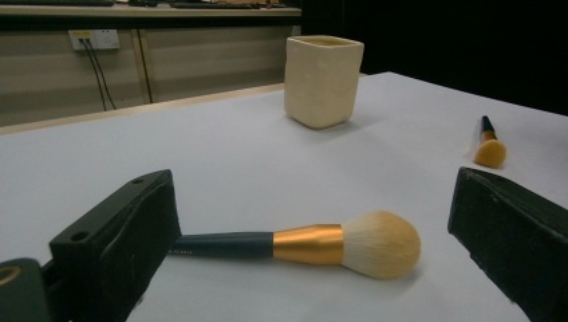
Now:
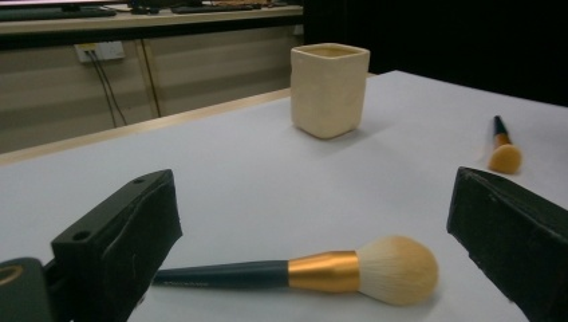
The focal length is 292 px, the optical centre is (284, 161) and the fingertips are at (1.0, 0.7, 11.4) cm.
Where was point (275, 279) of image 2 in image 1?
[259, 250]
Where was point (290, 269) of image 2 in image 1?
[275, 239]
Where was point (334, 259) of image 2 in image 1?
[319, 231]
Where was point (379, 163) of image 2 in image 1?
[369, 152]
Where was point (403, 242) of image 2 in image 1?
[388, 216]
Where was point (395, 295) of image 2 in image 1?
[378, 267]
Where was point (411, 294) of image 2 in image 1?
[393, 266]
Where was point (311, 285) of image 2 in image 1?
[295, 256]
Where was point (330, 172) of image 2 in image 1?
[320, 158]
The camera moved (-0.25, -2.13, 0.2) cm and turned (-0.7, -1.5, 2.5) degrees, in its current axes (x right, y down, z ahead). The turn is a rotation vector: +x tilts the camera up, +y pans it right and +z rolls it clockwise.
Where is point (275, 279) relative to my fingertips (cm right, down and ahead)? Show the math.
Same point in image 1: (259, 250)
Lens distortion: small
Corrected for the turn = (259, 250) rotated by (0.7, 1.5, -2.5) degrees = (271, 247)
Disparity in y = 247 - 279 = -32 px
Pixels from centre = 247 - 161 = 86 px
Depth = (focal length * move down - pixels from centre * move ahead) / disparity = (292 * (-2.13) - 86 * 0.2) / (-32) = (-621.96 - 17.2) / (-32) = -639.16 / (-32) = 20.0 cm
Right of the camera = (x - centre x) * depth / focal length = (275 - 284) * 20.0 / 292 = -0.6 cm
Down from the camera = (y - centre y) * depth / focal length = (279 - 161) * 20.0 / 292 = 8.1 cm
From the fingertips = (right, down, depth) - fingertips = (-0.6, 8.1, 20.0) - (1.0, 0.7, 11.4) = (-1.6, 7.4, 8.6) cm
Is that point where the fingertips would close? no
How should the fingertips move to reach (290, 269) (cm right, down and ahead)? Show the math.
Same point in image 1: (275, 239)
Lens distortion: small
Corrected for the turn = (275, 239) rotated by (0.7, 1.5, -2.5) degrees = (286, 235)
Disparity in y = 235 - 269 = -34 px
Pixels from centre = 235 - 161 = 74 px
Depth = (focal length * move down - pixels from centre * move ahead) / disparity = (292 * (-2.13) - 74 * 0.2) / (-34) = (-621.96 - 14.8) / (-34) = -636.76 / (-34) = 18.7 cm
Right of the camera = (x - centre x) * depth / focal length = (290 - 284) * 18.7 / 292 = 0.4 cm
Down from the camera = (y - centre y) * depth / focal length = (269 - 161) * 18.7 / 292 = 6.9 cm
From the fingertips = (right, down, depth) - fingertips = (0.4, 6.9, 18.7) - (1.0, 0.7, 11.4) = (-0.6, 6.2, 7.3) cm
Is that point where the fingertips would close? no
